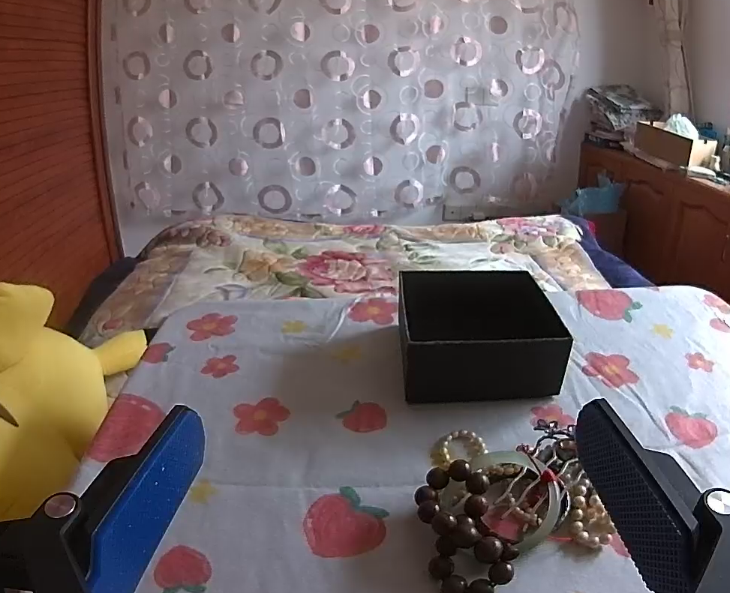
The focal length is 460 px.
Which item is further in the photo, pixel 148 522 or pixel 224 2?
pixel 224 2

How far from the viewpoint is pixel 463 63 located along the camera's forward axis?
75.76 inches

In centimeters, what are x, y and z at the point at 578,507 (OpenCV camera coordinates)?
(12.6, 12.8, 23.5)

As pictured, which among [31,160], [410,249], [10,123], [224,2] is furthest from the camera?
[224,2]

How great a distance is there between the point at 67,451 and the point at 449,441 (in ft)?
1.63

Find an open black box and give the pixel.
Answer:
(482, 336)

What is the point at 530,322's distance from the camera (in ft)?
1.34

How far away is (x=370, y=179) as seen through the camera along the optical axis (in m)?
2.15

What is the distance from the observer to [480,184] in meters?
2.19

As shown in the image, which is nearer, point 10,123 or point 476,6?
point 10,123

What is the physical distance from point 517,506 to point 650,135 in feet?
6.45

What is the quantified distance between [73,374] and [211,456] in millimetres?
405

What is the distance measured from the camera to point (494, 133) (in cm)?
207.9

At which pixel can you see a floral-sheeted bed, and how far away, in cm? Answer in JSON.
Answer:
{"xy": [271, 443], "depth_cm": 31.1}

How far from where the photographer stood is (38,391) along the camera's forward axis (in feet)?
1.63

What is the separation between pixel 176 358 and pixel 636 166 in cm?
200.8

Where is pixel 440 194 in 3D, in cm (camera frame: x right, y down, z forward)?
(36.7, -50.1, 221.5)

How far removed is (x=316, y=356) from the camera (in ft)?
1.34

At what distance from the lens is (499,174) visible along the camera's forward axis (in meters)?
2.17
